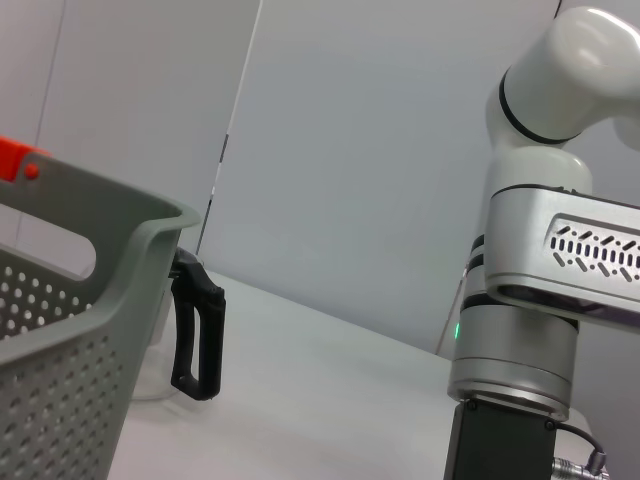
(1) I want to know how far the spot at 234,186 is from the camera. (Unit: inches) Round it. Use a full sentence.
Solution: Measured from the camera, the spot at 234,186 is 35 inches away.
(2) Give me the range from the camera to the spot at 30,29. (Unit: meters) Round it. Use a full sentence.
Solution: The camera sees the spot at 30,29 at a depth of 0.50 meters.
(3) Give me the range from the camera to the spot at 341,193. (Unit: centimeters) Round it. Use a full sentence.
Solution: The distance between the lens and the spot at 341,193 is 85 centimeters.
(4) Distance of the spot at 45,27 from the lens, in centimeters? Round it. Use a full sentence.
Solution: Seen from the camera, the spot at 45,27 lies at a depth of 52 centimeters.
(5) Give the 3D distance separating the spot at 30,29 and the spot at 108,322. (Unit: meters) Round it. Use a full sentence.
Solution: Going straight from the spot at 30,29 to the spot at 108,322 covers 0.37 meters.
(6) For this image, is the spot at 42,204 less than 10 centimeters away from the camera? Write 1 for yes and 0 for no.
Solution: 0
